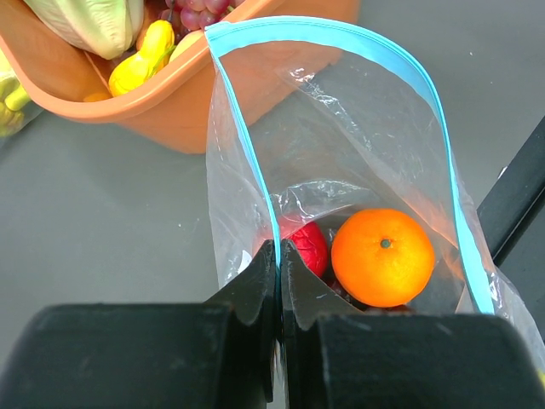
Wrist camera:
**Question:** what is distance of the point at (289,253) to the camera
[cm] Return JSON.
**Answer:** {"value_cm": 12.7}

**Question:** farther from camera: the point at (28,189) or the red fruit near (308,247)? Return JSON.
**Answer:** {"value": "point at (28,189)"}

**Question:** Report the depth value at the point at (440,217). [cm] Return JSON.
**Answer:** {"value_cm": 28.8}

